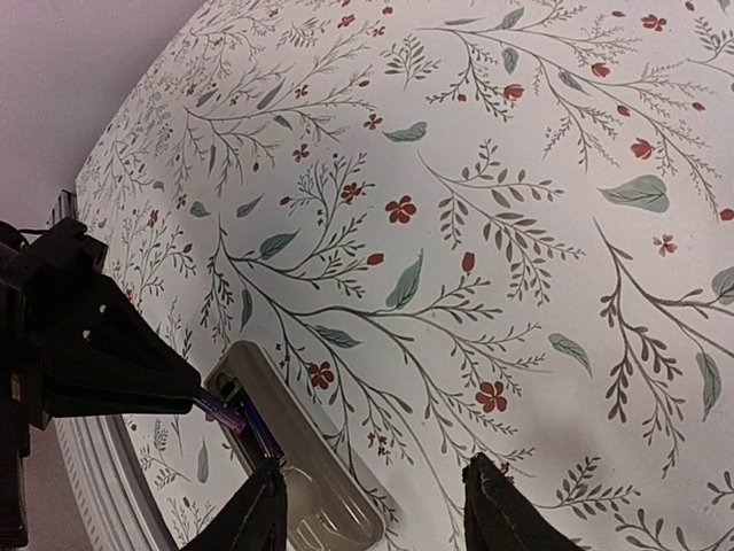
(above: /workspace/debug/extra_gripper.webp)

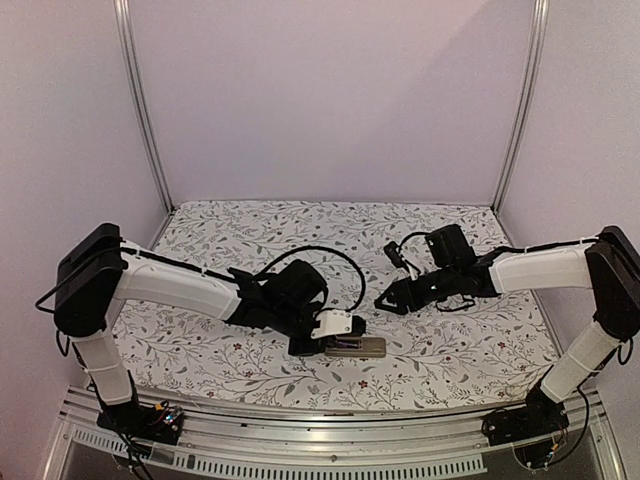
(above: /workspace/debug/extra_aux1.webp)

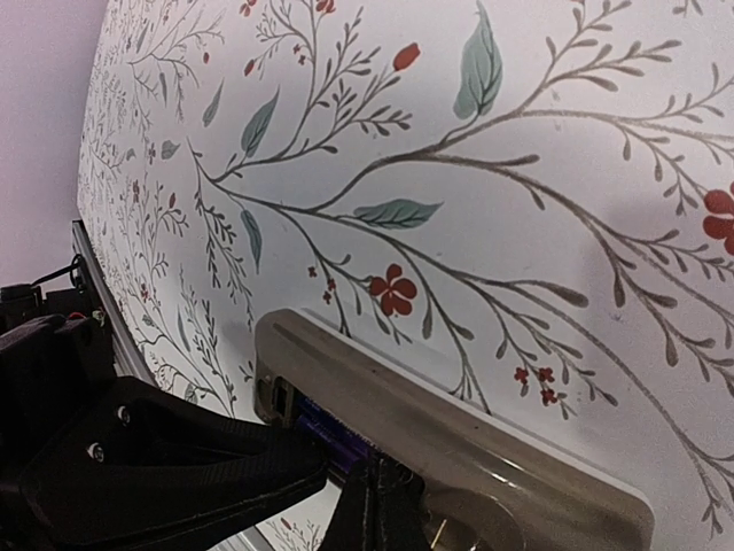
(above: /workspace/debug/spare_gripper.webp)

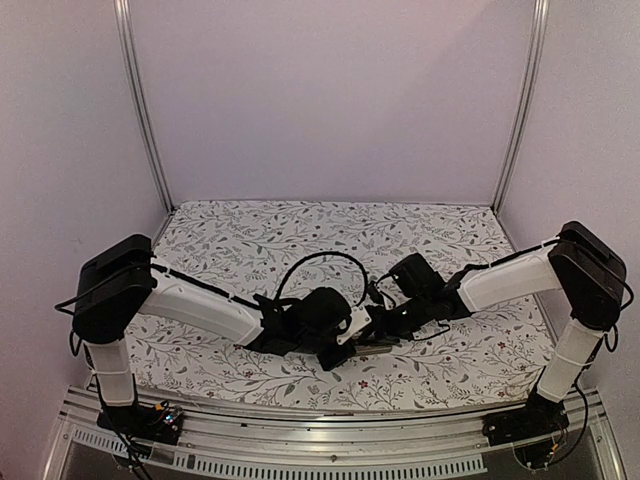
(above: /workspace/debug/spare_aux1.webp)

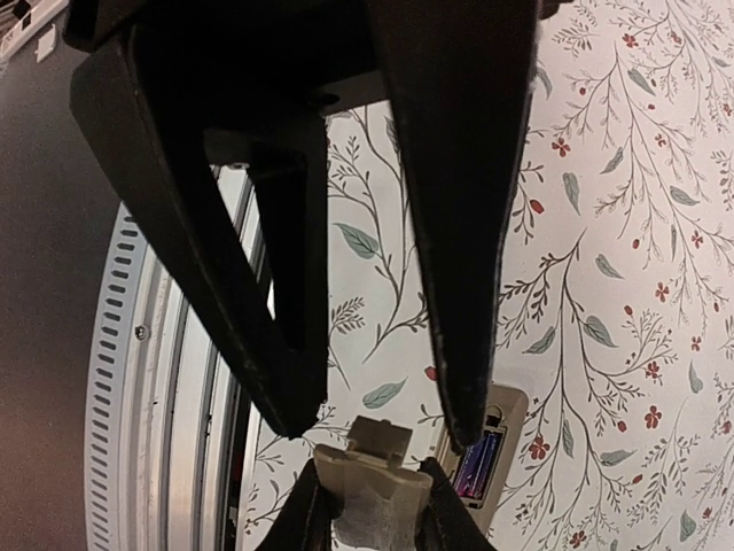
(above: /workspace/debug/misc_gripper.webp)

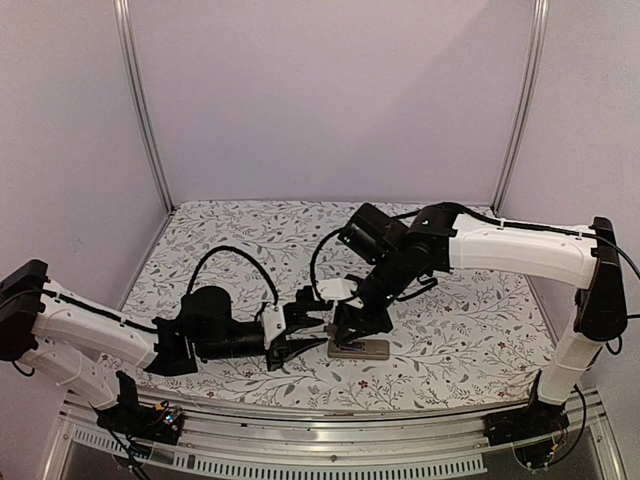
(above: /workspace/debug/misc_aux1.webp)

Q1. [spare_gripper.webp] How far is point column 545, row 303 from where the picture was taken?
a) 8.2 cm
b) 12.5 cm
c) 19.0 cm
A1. a

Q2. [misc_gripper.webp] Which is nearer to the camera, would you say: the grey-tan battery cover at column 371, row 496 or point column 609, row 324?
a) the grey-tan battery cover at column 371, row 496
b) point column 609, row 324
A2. a

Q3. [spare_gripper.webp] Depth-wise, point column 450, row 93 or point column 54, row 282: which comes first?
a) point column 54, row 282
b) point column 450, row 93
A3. b

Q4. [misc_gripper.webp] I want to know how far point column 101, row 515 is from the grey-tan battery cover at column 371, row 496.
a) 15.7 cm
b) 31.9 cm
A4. b

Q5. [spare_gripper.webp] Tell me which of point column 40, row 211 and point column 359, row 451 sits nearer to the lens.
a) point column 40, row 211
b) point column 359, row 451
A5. b

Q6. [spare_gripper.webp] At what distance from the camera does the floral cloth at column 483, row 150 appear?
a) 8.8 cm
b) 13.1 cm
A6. a

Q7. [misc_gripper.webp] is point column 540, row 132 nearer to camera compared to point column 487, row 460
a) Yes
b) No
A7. b

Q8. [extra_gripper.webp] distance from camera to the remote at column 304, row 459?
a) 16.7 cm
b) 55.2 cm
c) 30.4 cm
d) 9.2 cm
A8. a

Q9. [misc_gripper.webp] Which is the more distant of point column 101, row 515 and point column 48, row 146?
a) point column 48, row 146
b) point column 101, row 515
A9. a

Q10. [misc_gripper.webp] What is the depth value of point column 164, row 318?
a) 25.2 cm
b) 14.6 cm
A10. a

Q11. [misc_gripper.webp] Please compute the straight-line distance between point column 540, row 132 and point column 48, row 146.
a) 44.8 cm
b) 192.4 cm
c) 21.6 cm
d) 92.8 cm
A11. a

